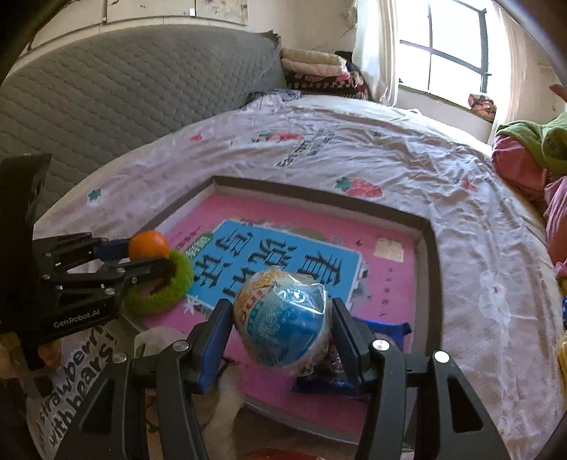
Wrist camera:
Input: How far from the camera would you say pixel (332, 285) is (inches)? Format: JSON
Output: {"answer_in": 7.3}
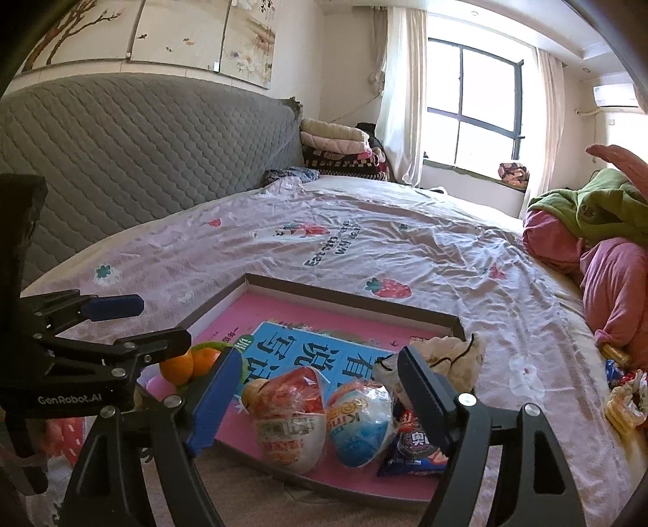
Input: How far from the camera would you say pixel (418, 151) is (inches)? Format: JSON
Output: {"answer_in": 83.9}
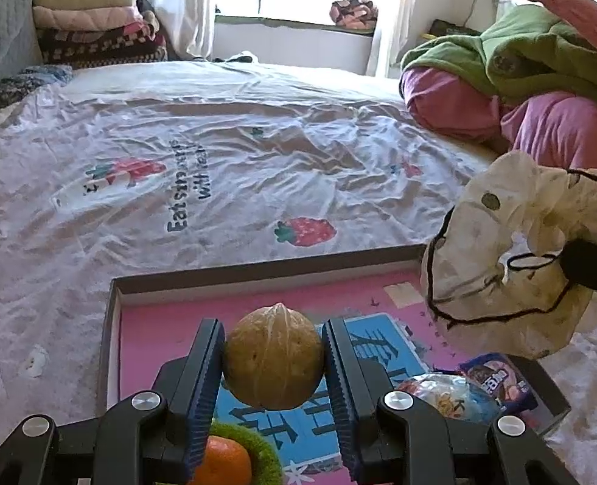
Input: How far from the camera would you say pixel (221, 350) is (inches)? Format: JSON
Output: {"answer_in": 4.4}
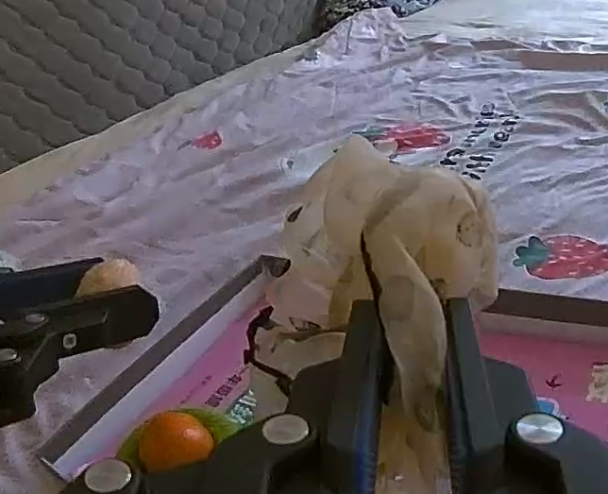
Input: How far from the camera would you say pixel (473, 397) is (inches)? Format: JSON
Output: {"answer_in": 3.5}
